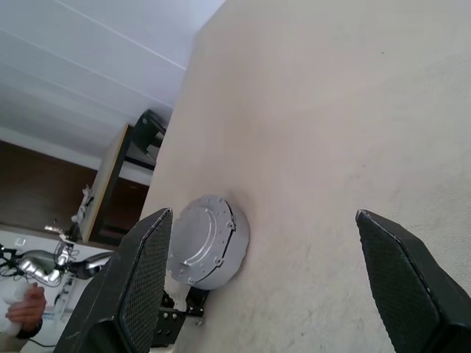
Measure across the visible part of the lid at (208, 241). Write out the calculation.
True size ≈ 9.7 cm
Endpoints: (196, 287), (220, 196)
Size in pixels = √((220 - 196)² + (287 - 196)²) = 94 px
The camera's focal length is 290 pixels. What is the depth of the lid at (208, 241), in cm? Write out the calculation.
Distance from the camera = focal length · true size / size in pixels = 290 · 9.7 / 94 = 29.9 cm
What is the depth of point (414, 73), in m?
0.202
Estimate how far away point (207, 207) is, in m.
0.319
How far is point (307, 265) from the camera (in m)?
0.230
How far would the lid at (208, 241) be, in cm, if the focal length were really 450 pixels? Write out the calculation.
Distance from the camera = focal length · true size / size in pixels = 450 · 9.7 / 94 = 46.4 cm
